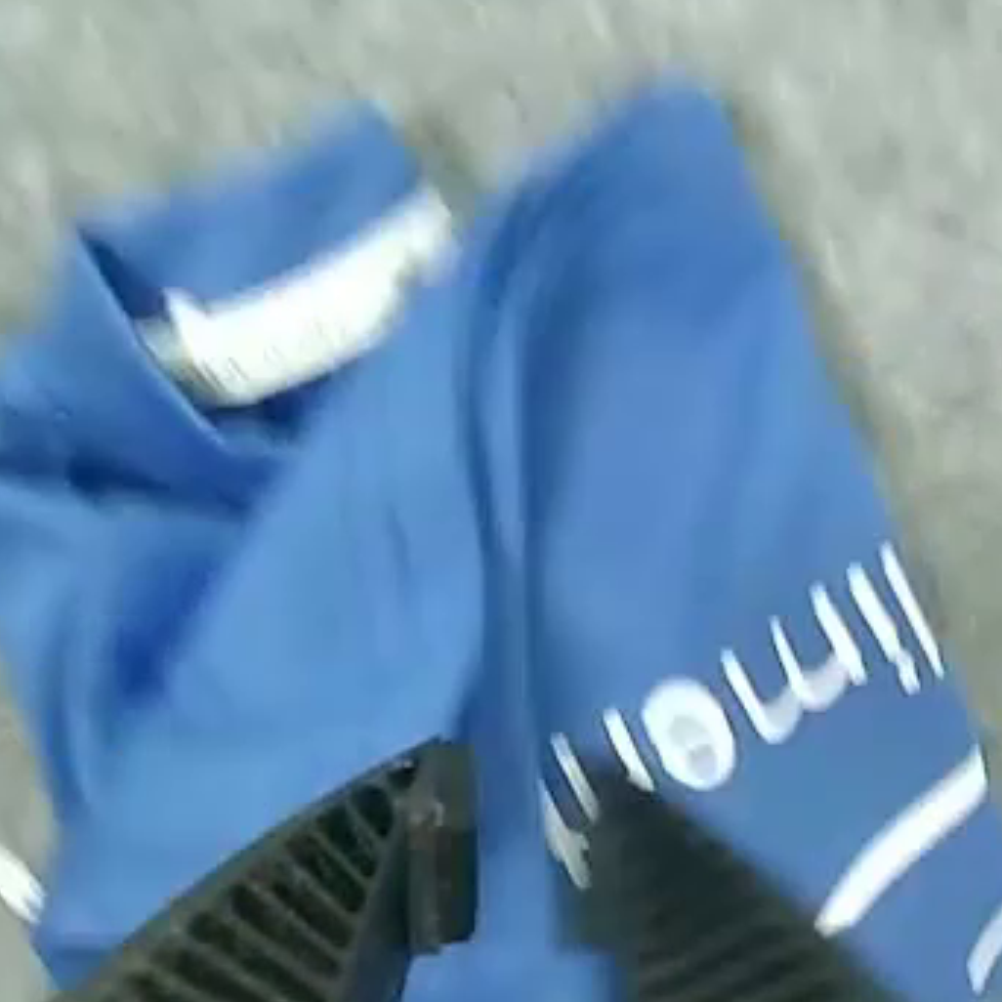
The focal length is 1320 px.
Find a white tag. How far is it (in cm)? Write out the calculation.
Pixel: (306, 320)
Opposite edges: (169, 363), (447, 254)
Apparent size = sqrt((447 - 169)^2 + (363 - 254)^2) = 299 px
Physical size: about 4.0 cm
Depth = focal length * physical size / apparent size = 1320 * 4.0 / 299 = 17.7 cm
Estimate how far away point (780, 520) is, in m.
0.18
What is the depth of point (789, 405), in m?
0.18
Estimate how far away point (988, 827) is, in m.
0.20
